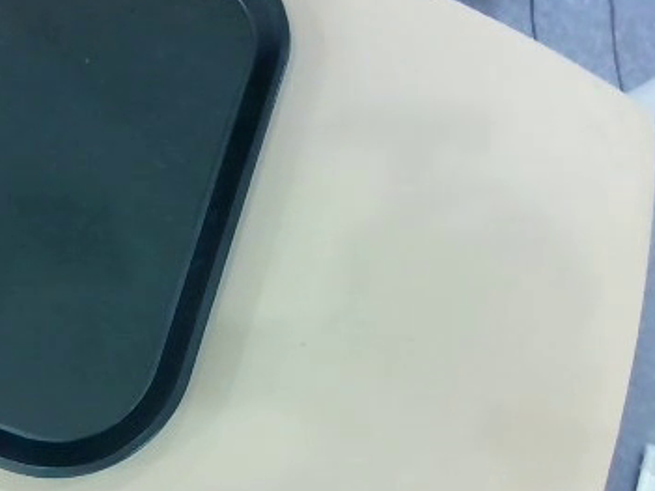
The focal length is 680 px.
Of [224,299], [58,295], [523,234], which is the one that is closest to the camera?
[58,295]

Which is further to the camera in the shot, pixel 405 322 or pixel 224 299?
pixel 405 322

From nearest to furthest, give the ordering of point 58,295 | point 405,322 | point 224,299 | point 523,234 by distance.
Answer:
point 58,295 < point 224,299 < point 405,322 < point 523,234

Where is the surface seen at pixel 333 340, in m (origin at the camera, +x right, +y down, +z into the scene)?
(0.003, 0.044, 0.310)

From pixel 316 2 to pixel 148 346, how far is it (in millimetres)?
196

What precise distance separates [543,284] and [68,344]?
24.2cm

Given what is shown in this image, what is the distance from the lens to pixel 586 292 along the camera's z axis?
359 millimetres

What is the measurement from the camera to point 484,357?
13.07 inches

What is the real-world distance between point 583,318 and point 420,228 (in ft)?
0.36

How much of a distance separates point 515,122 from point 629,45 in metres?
1.41

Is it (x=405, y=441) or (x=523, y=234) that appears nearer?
(x=405, y=441)

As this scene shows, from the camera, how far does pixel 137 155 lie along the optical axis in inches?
11.63

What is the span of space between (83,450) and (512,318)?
21.9cm

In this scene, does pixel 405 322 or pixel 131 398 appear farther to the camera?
pixel 405 322

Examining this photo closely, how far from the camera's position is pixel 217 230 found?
29.3 cm

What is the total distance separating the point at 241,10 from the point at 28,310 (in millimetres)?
179

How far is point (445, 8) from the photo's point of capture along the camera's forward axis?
0.37 metres

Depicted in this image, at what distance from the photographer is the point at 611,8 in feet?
5.07

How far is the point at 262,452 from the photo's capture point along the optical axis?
0.29 m

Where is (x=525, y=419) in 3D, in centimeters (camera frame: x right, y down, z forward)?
(10.5, 8.7, 33.3)

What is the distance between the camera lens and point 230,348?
0.29m

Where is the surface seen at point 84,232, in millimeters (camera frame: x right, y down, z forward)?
(-105, -7, 282)

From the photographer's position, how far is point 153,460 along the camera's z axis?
27.5 cm
